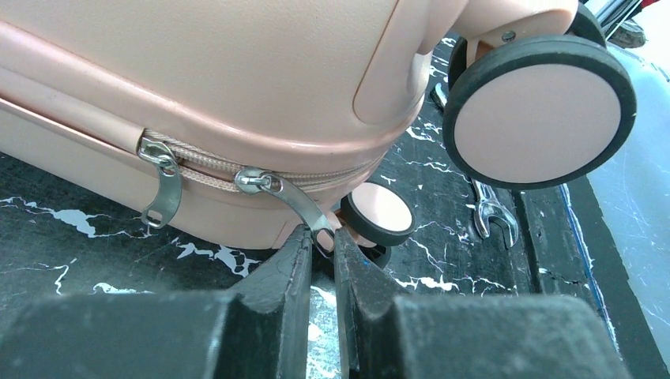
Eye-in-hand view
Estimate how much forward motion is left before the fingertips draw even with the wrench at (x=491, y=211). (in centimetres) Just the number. 12.4
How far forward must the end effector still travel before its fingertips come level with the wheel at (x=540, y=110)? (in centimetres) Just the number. 0.8
